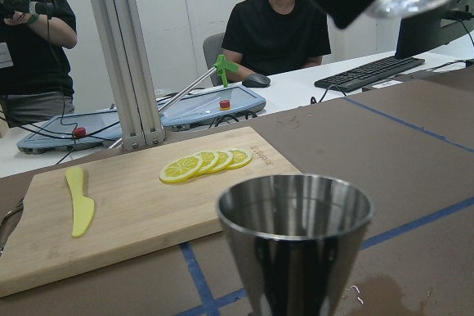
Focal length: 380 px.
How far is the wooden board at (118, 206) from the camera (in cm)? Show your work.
Physical span: about 32.5 cm
Edge pixels: (9, 238), (284, 158)
Span in the image = sqrt((284 - 9)^2 + (238 - 158)^2) = 286 px
Distance from the camera = focal length * physical span / span in the image = 380 * 32.5 / 286 = 43.2 cm
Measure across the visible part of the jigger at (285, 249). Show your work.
Physical span: about 3.6 cm
Edge pixels: (231, 249), (358, 249)
Span in the image = 358 - 231 = 127 px
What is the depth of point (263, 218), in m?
0.14
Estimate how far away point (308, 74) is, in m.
1.43
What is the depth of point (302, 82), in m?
1.32
